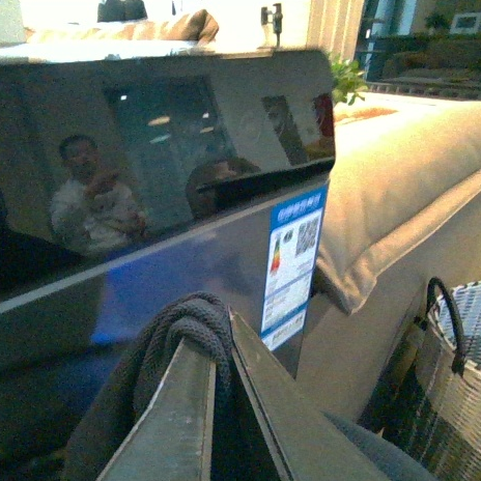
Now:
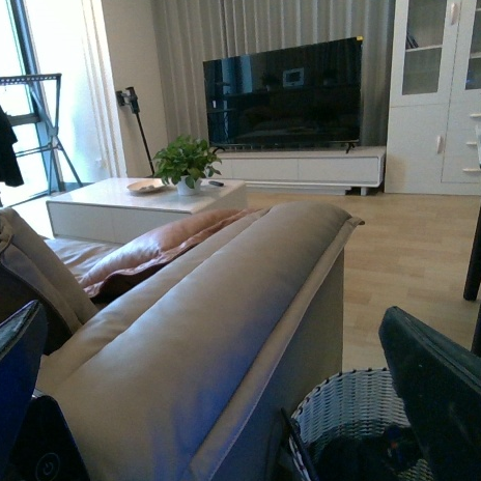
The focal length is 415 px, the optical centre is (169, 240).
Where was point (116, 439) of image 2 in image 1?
hidden
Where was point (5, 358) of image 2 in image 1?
on the gripper
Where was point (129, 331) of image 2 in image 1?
hidden
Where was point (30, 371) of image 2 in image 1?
on the gripper
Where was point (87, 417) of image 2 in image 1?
hidden
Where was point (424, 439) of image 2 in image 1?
on the gripper
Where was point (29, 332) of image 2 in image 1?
on the gripper
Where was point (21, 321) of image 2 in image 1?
on the gripper
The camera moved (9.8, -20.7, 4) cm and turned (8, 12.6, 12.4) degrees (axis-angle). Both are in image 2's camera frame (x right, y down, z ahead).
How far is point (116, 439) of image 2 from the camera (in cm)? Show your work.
In image 1: hidden, so can't triangulate
Depth: about 40.6 cm
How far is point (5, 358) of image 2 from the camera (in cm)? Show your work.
In image 1: it moves with the camera, so can't triangulate
Depth: about 7.9 cm
